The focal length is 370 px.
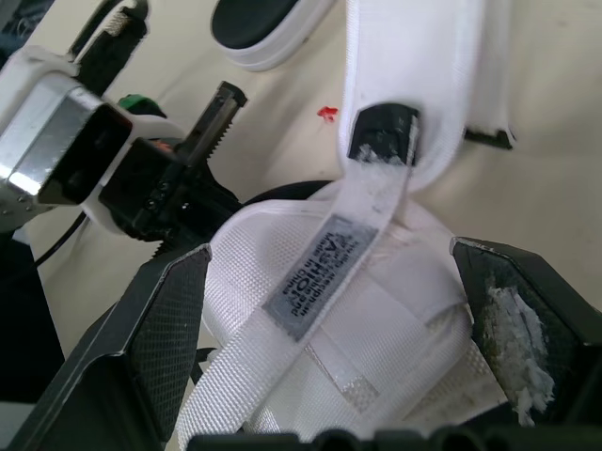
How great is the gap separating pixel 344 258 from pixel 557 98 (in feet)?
0.344

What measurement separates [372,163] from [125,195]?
10.9cm

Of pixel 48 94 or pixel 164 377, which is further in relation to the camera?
pixel 48 94

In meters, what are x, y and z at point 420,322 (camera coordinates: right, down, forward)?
(0.029, 0.024, 0.091)

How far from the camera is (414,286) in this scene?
9.7cm

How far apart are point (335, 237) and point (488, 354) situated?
0.048 m

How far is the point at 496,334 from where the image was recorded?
0.255 feet

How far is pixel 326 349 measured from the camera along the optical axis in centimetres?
9.6

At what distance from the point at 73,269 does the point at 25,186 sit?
0.206 m

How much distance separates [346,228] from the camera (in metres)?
0.106

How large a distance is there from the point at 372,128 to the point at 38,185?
10.6 centimetres

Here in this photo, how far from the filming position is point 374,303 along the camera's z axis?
9.7 cm

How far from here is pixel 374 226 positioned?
0.340 ft

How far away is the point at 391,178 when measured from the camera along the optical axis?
0.107 m

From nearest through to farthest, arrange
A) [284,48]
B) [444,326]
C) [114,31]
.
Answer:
[444,326], [114,31], [284,48]

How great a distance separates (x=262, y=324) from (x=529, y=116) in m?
0.123

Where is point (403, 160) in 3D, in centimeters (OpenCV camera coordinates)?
(2.9, -2.0, 10.6)

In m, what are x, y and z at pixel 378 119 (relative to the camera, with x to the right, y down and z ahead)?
(0.023, -0.033, 0.111)

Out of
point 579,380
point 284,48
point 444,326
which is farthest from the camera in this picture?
point 284,48

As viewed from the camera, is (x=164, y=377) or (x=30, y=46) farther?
(x=30, y=46)

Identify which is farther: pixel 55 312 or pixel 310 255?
pixel 55 312

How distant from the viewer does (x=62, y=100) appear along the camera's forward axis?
112 mm

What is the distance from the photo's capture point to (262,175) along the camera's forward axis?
0.212 m
